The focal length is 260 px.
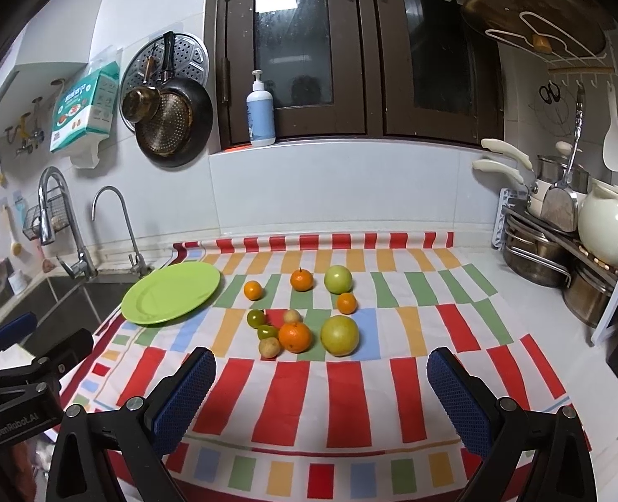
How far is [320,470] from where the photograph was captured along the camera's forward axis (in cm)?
16.9

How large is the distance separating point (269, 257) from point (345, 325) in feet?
1.09

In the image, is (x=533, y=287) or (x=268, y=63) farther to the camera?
(x=268, y=63)

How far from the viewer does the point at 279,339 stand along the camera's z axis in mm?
314

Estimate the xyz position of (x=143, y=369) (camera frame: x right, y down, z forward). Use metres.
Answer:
(-0.240, 0.162, 0.283)

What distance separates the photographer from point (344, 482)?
6.14 inches

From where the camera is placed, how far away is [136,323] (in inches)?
14.87

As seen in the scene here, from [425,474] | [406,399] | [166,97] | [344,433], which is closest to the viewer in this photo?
[425,474]

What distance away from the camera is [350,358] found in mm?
299

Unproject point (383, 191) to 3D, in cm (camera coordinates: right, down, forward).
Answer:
(16.9, -13.7, 55.9)

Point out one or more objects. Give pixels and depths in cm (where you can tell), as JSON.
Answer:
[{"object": "pot rack", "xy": [568, 252]}, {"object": "small orange", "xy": [347, 302], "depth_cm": 37.5}, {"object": "large yellow-green fruit", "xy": [340, 335], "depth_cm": 29.2}, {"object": "green apple", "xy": [338, 279], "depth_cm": 42.2}, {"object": "stemmed orange", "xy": [302, 280], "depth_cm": 43.8}, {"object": "pale brownish fruit", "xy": [270, 347], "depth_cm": 30.2}]

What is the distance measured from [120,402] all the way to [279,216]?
0.50 metres

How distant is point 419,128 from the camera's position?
544 millimetres

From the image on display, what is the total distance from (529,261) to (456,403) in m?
0.54

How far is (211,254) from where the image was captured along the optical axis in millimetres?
631

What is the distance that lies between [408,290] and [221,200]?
0.47 m

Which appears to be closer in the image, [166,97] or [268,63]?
[166,97]

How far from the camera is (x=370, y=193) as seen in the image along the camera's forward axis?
56.5cm
